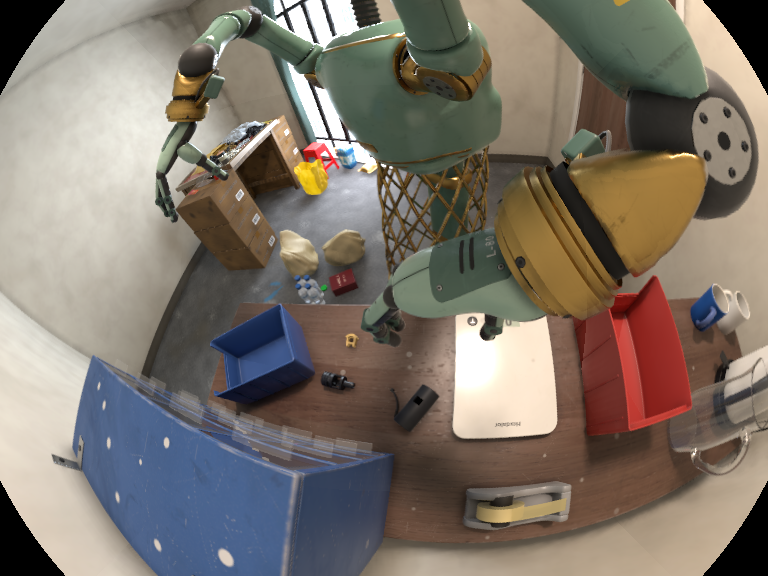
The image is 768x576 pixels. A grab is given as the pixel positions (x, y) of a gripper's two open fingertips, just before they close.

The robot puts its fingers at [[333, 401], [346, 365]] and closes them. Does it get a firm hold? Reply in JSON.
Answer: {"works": true}

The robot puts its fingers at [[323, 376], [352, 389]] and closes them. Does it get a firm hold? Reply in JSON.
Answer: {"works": false, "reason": "blocked"}

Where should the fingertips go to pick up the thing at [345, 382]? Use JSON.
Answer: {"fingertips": [[337, 396], [343, 371]]}

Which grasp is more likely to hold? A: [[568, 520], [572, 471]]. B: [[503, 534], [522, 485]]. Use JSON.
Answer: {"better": "B", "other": "slips"}

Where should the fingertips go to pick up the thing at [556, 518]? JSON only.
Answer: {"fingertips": [[515, 531], [521, 484]]}

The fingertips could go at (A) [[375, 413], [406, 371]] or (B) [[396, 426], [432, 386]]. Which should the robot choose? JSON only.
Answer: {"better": "B", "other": "slips"}

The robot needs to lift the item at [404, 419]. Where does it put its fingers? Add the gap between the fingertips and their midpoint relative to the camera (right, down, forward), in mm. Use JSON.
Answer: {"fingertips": [[391, 417], [443, 397]], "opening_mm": 87, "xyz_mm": [52, 188, 374]}

